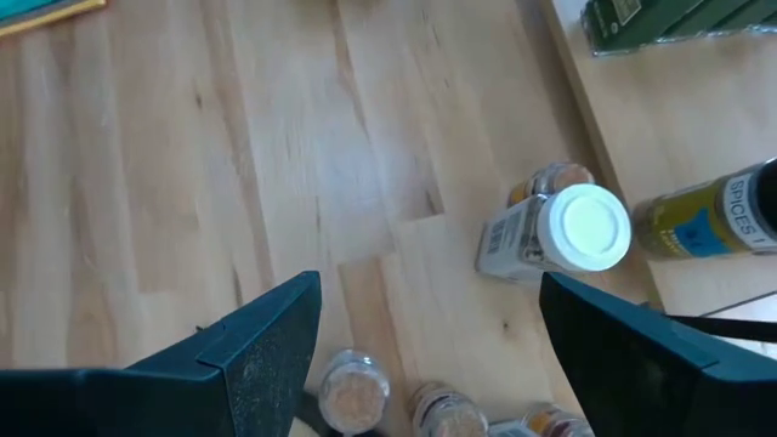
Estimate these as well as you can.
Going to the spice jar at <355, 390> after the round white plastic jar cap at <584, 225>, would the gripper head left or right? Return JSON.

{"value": "left"}

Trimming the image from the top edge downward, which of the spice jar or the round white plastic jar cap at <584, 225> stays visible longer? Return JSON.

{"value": "the spice jar"}

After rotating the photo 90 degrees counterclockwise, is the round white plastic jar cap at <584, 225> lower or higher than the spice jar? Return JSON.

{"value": "higher"}

